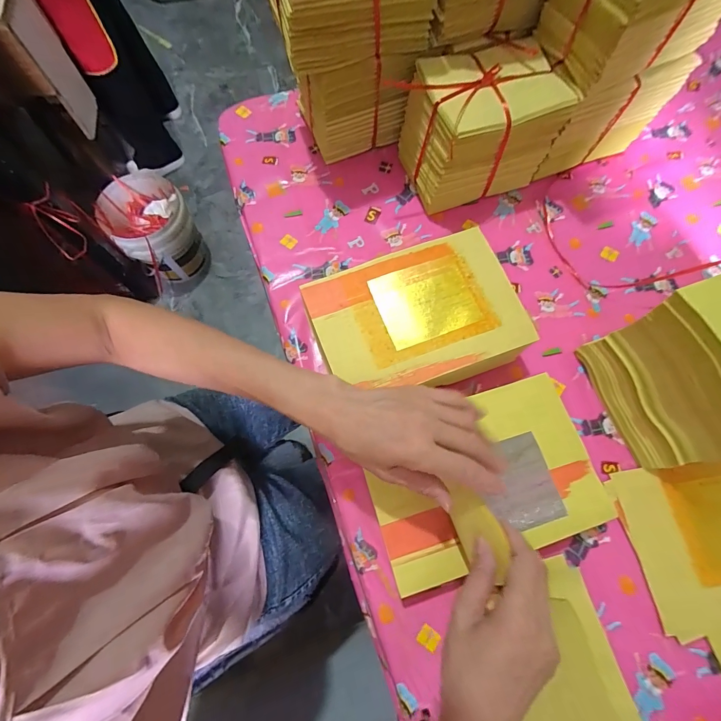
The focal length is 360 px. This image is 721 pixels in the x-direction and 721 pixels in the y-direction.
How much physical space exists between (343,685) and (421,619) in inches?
22.11

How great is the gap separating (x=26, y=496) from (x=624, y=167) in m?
0.784

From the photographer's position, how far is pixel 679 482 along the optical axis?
1.360 ft

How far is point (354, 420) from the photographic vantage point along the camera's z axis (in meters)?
0.287

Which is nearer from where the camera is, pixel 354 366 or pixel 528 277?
pixel 354 366

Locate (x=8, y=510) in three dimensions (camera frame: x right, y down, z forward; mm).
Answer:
(-193, 82, 197)

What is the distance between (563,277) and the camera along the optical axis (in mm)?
494

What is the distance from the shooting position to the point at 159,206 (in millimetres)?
1137

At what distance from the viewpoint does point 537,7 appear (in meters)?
0.419

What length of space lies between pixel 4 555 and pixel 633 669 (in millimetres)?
530

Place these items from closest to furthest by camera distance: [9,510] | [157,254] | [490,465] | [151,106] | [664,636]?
[9,510]
[490,465]
[664,636]
[157,254]
[151,106]

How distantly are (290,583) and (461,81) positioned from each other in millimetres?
675

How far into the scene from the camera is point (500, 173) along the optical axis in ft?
1.577

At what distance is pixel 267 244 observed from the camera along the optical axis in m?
0.503

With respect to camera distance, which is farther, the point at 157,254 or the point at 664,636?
the point at 157,254

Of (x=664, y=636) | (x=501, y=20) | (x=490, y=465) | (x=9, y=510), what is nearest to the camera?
(x=9, y=510)

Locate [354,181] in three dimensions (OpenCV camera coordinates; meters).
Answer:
(-0.008, -0.265, 0.530)

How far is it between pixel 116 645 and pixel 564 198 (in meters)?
0.686

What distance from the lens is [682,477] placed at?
1.365ft

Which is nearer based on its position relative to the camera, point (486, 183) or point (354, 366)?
point (354, 366)

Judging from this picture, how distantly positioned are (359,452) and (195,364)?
16.5 centimetres

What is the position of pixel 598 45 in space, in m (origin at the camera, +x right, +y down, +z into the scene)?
(0.253, -0.334, 0.381)

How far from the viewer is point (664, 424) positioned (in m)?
0.387
